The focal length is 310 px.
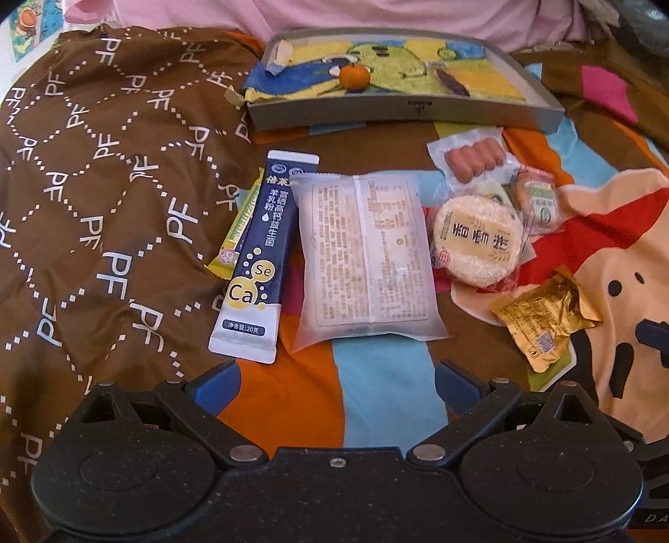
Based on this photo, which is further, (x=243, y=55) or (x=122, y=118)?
(x=243, y=55)

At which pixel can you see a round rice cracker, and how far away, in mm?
(477, 242), 217 mm

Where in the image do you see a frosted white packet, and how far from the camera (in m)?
(364, 259), 0.203 m

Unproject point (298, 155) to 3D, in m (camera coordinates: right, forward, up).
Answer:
(-0.035, 0.255, 0.116)

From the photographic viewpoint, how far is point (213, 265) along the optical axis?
22.7 centimetres

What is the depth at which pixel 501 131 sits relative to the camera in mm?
265

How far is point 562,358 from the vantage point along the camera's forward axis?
0.173 metres

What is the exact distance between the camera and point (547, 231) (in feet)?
0.788

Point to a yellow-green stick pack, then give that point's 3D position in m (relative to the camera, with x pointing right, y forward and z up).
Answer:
[236,232], at (-0.078, 0.231, 0.043)

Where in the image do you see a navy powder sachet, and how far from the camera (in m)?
(255, 255), 0.214 m

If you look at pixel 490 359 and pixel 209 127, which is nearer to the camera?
pixel 490 359

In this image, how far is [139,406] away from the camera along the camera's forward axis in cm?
7.7

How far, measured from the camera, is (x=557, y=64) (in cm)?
26.6

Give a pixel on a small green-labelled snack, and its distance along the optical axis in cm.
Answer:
(540, 201), 23.4 cm

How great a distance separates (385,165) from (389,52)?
262 mm

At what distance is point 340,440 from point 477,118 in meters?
0.318

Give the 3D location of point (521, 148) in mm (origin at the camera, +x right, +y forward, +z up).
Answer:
(198, 271, 151)

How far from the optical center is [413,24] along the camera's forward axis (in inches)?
14.31

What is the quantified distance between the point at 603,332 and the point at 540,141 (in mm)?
222

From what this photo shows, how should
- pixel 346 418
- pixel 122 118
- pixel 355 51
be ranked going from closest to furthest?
1. pixel 346 418
2. pixel 122 118
3. pixel 355 51

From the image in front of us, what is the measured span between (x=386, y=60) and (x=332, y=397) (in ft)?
1.423

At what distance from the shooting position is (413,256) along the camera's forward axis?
205 millimetres

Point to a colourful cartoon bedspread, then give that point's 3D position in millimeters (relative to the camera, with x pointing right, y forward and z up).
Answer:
(389,389), at (31, 181, -61)
